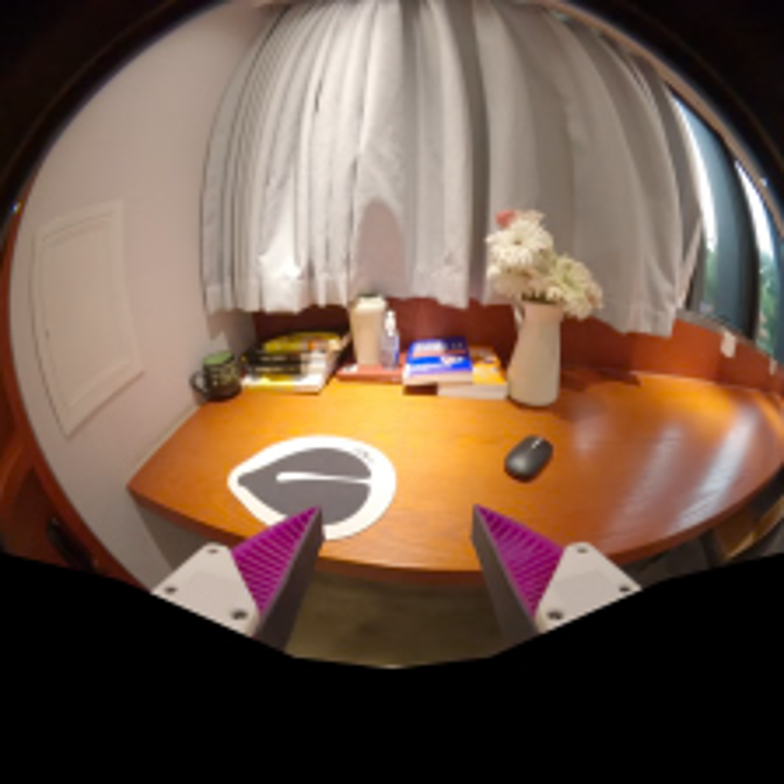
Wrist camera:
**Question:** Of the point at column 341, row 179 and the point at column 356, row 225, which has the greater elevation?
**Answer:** The point at column 341, row 179.

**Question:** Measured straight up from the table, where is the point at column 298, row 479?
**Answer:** 0.0 cm.

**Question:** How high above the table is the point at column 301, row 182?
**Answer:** 46.2 cm.

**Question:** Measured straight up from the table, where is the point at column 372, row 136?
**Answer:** 55.9 cm.

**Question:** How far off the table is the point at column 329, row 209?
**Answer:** 39.4 cm.

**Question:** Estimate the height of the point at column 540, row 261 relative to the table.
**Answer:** 29.9 cm.

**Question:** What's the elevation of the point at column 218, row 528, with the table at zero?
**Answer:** 0.0 cm.

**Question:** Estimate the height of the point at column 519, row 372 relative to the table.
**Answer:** 6.3 cm.

